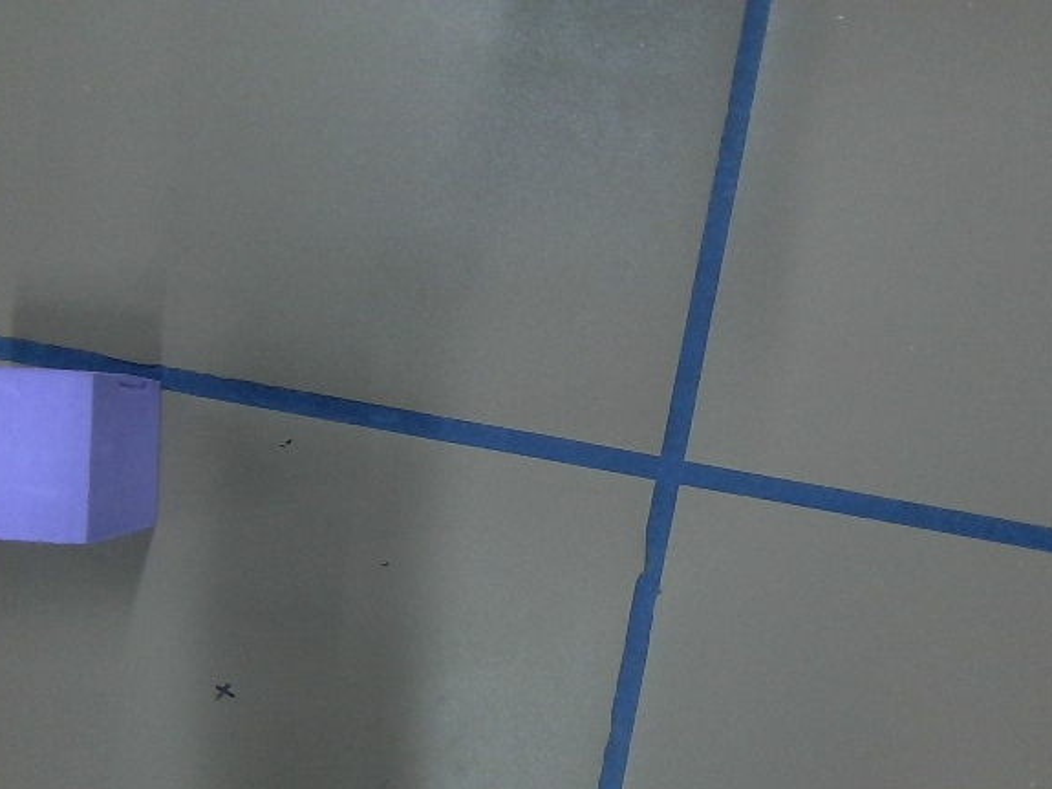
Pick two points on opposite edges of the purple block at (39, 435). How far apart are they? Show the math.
Actual span ≈ 5.9 cm
Edges: (34, 540), (43, 370)
Span in the image = √((43 - 34)² + (540 - 370)²) = 170 px
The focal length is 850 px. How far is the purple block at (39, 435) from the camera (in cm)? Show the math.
Distance from the camera = focal length × actual span / span in the image = 850 × 5.9 / 170 = 29.5 cm
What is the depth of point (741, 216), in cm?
35.8
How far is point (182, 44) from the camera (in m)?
0.351
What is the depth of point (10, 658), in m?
0.355
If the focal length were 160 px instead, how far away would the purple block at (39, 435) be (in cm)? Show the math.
Distance from the camera = focal length × actual span / span in the image = 160 × 5.9 / 170 = 5.6 cm
